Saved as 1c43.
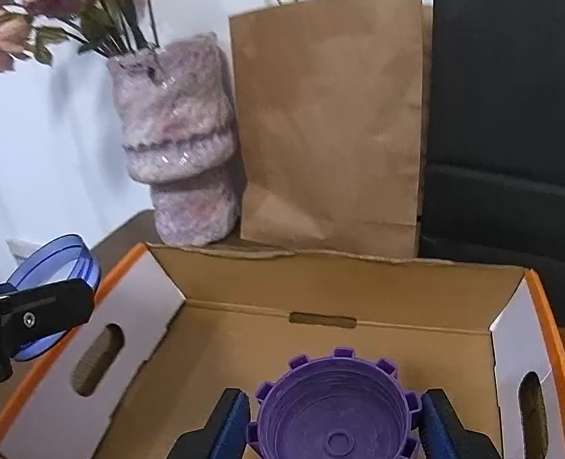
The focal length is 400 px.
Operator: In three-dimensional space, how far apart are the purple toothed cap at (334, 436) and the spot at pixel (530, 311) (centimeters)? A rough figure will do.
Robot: Approximately 19 cm
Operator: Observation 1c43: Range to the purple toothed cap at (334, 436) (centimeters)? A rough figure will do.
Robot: Approximately 10 cm
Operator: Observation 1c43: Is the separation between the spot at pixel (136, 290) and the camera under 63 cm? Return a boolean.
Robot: True
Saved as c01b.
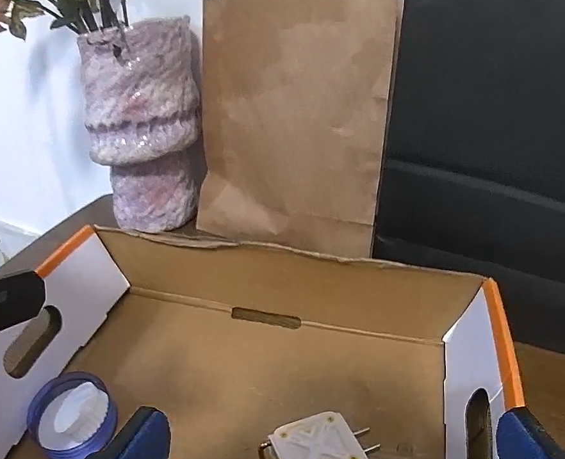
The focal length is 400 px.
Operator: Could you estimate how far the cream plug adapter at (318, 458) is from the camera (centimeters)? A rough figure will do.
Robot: Approximately 17 cm
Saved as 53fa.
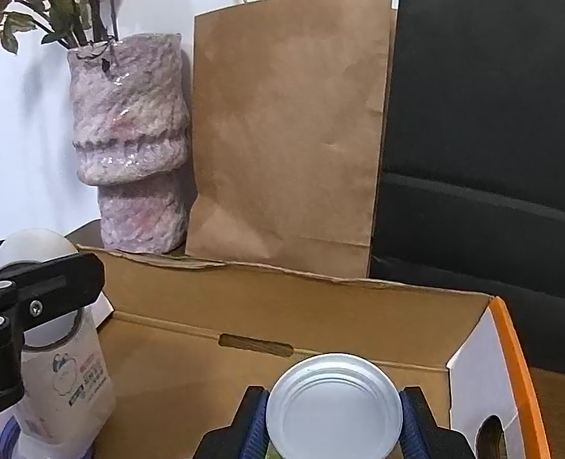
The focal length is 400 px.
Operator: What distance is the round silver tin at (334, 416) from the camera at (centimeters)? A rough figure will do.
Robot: Approximately 10 cm
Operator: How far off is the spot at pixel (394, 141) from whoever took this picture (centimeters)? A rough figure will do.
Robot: Approximately 25 cm
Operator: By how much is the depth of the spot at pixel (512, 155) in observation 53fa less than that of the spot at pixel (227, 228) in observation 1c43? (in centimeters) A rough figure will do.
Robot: 25 cm
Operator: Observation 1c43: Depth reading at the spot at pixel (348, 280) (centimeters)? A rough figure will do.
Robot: Approximately 30 cm
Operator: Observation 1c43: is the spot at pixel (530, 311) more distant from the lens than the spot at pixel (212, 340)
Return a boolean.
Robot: False
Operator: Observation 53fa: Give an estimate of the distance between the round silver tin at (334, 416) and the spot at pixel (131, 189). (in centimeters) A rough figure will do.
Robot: Approximately 35 cm
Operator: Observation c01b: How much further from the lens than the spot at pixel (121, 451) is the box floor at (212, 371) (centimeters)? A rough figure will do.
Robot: Approximately 18 cm
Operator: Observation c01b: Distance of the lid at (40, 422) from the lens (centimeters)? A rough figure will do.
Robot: Approximately 21 cm
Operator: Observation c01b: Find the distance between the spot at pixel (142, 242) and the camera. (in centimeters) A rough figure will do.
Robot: Approximately 31 cm
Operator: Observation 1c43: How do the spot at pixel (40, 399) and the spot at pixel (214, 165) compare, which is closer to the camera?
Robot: The spot at pixel (40, 399)
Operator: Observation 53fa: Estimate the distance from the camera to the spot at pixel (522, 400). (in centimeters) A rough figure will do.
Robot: Approximately 14 cm
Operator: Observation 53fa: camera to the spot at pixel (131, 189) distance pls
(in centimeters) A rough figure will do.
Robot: Approximately 39 cm
